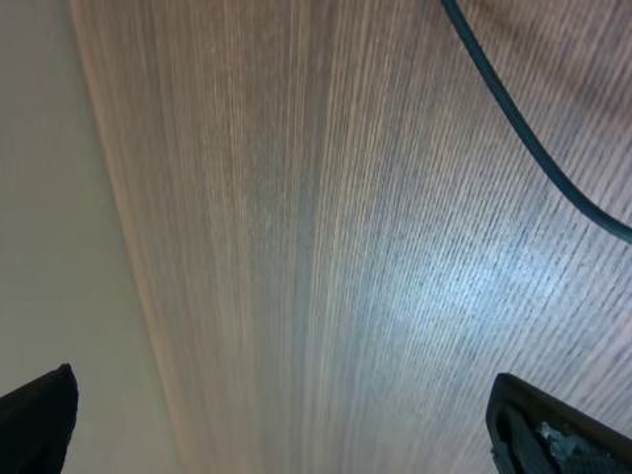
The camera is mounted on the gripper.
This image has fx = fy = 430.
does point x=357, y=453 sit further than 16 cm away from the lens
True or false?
True.
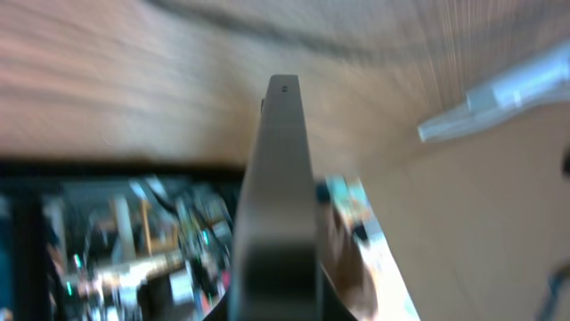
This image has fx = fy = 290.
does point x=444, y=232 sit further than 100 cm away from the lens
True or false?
False.
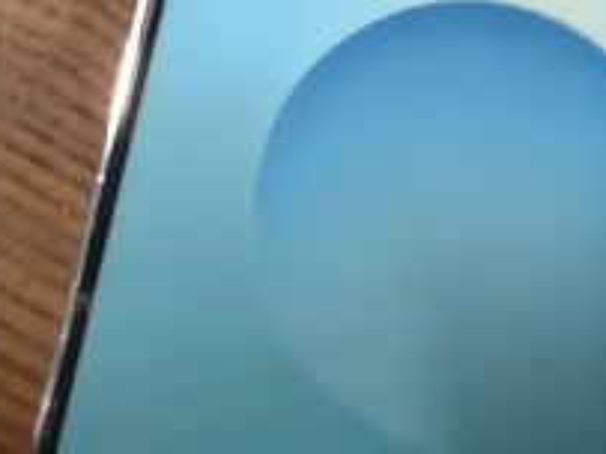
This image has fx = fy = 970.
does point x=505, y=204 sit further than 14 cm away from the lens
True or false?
False.
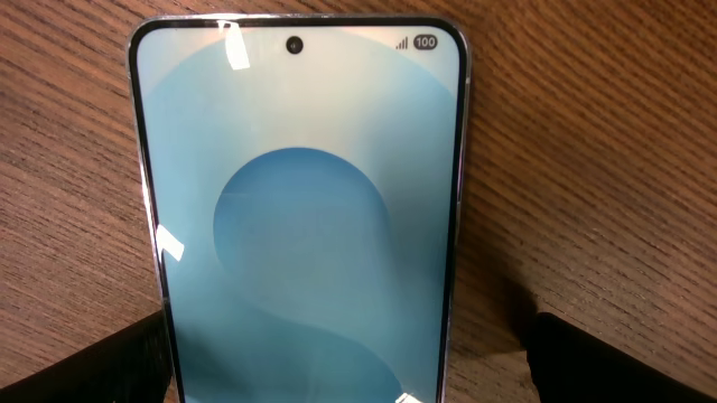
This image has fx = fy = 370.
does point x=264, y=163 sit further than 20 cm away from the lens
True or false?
False.
